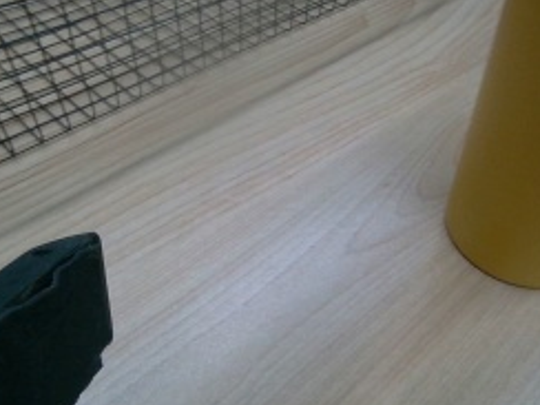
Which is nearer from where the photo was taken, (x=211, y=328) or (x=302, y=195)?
(x=211, y=328)

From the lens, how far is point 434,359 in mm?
160

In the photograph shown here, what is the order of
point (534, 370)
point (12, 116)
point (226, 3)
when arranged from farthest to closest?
point (226, 3), point (12, 116), point (534, 370)

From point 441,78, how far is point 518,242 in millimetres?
142

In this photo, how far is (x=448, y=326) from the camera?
168 mm

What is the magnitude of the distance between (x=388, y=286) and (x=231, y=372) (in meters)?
0.067

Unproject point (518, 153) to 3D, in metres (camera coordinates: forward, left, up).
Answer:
(0.142, -0.075, 0.015)

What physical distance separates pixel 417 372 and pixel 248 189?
0.102m

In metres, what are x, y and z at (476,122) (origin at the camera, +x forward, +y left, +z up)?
(0.160, -0.070, 0.027)

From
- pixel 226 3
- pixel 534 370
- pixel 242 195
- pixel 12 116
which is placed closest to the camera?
pixel 534 370

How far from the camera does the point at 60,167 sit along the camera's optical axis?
0.217 metres

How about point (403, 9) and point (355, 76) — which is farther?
point (403, 9)

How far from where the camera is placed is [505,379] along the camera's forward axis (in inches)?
6.11

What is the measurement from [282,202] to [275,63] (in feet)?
0.351

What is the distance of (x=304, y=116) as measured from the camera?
24.6cm

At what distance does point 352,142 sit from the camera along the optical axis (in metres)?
0.233

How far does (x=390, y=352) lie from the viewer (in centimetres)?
16.2

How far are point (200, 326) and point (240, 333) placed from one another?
1.4 cm

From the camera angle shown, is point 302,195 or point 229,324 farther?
point 302,195

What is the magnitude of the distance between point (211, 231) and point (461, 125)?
0.468 ft

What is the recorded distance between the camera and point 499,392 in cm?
15.2

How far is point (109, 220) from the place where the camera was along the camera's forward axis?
19.7 centimetres

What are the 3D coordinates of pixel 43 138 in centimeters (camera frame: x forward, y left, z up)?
(22.8, 10.5, 2.9)
